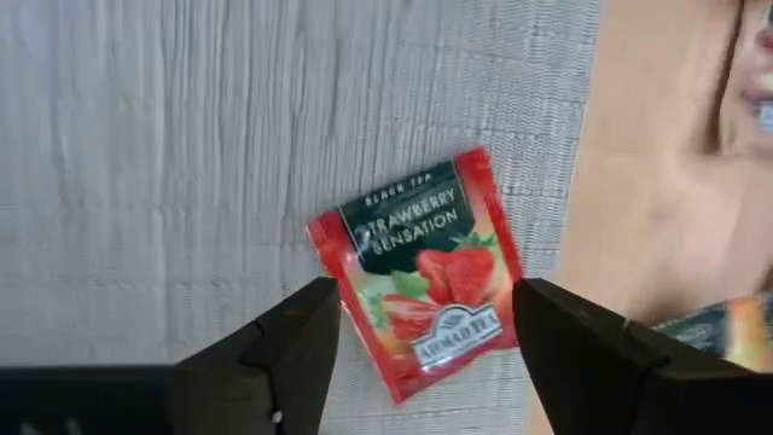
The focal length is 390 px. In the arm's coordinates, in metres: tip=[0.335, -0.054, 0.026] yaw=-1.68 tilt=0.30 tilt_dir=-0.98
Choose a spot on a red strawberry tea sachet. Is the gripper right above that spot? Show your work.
Red strawberry tea sachet: at (414, 243)
Where the gripper would land: (404, 261)
Error right in the picture ≈ 0.003 m
Error up in the picture ≈ 0.005 m
Picture right, in the arm's axes = (cos(yaw), sin(yaw)) = (cos(-1.68), sin(-1.68)) = (-0.109, -0.994)
Picture up, in the arm's axes = (-sin(yaw), cos(yaw)) = (0.994, -0.109)
Move = error right × picture right + error up × picture up = 0.003 × (-0.109, -0.994) + 0.005 × (0.994, -0.109) = (0.005, -0.004) m
New position = tip + move = (0.335, -0.054) + (0.005, -0.004) = (0.340, -0.058) m
Distance to move = √(0.005² + (-0.004)²) = 0.006 m
Lined up (within 0.02 m)? 0.006 < 0.02, so yes
